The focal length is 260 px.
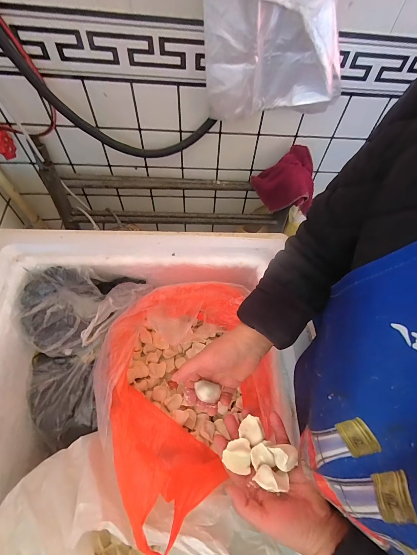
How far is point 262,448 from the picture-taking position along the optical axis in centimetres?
31.8

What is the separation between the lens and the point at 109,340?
0.413 m

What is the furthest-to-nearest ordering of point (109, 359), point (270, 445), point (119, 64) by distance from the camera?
point (119, 64) > point (109, 359) > point (270, 445)

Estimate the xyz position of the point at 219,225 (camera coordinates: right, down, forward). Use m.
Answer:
(0.036, -0.136, 0.771)

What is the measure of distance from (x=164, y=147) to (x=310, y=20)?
0.367 meters

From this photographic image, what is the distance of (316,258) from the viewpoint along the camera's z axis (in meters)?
0.352

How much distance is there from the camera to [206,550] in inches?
12.80

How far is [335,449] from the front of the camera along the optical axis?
195 millimetres

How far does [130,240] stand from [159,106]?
29.8 centimetres

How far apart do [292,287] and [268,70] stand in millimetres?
456

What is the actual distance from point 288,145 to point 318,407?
26.00 inches

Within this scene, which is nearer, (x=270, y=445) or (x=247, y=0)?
(x=270, y=445)

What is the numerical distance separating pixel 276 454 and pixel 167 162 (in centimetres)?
69.0

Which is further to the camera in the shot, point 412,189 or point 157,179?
point 157,179

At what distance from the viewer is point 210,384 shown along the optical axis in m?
0.408

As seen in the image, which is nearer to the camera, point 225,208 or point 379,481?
point 379,481

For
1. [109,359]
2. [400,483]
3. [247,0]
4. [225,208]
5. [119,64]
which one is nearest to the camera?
[400,483]

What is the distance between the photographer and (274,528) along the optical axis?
25.7cm

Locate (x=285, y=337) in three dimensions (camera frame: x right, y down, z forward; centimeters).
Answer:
(10.7, 8.6, 34.8)

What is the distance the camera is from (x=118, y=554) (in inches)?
14.04

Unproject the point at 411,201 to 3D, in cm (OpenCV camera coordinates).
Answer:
(12.0, -4.3, 15.7)

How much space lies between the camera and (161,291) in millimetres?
460

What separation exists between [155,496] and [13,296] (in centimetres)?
43.9
